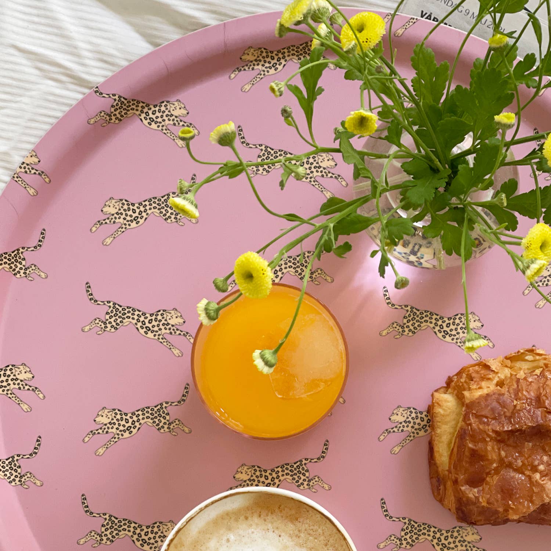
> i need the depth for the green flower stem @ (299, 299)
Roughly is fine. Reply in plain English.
It's 341 millimeters away.
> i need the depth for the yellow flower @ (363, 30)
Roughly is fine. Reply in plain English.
It's 338 millimeters away.
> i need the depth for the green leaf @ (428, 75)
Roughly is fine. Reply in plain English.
It's 354 millimeters away.
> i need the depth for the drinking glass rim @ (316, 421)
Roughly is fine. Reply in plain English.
It's 462 millimeters away.
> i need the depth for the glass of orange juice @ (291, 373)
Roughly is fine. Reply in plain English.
It's 461 millimeters away.
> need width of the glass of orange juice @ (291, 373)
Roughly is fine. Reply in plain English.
78 millimeters or so.
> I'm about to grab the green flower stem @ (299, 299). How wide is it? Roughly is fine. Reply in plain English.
2 millimeters wide.
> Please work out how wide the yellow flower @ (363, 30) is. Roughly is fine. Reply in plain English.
About 19 millimeters.
